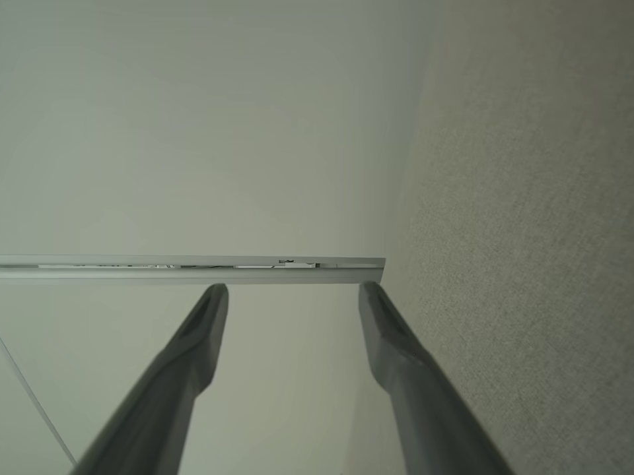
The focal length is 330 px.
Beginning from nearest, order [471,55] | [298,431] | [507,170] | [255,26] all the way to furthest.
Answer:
1. [507,170]
2. [471,55]
3. [255,26]
4. [298,431]

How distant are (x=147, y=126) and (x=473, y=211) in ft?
1.909

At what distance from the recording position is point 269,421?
99.6 centimetres

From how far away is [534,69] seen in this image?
0.184 meters

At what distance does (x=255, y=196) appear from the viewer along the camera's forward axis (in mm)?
678

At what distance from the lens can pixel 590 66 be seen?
5.98 inches

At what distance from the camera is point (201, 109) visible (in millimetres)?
590

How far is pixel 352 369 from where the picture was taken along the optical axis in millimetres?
934

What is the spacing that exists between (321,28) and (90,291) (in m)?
0.733

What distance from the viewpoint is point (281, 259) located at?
756mm

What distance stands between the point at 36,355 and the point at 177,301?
1.419 feet

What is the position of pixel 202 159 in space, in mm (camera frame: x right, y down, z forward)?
(-225, -150, 629)

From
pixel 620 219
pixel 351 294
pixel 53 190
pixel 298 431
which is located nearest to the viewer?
pixel 620 219

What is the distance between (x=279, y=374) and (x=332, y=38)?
0.816 metres

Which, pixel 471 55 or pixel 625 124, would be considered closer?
pixel 625 124

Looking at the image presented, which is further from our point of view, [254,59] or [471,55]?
[254,59]

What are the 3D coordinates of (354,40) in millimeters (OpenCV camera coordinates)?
(61, -331, 578)

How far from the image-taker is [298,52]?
0.574 metres

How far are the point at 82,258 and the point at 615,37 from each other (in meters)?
0.852

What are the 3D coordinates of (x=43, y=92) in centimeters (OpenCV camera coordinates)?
(-47.4, -25.4, 53.4)

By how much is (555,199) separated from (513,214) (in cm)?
2.7

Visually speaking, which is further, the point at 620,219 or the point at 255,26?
the point at 255,26

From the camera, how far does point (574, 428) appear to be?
0.144 metres
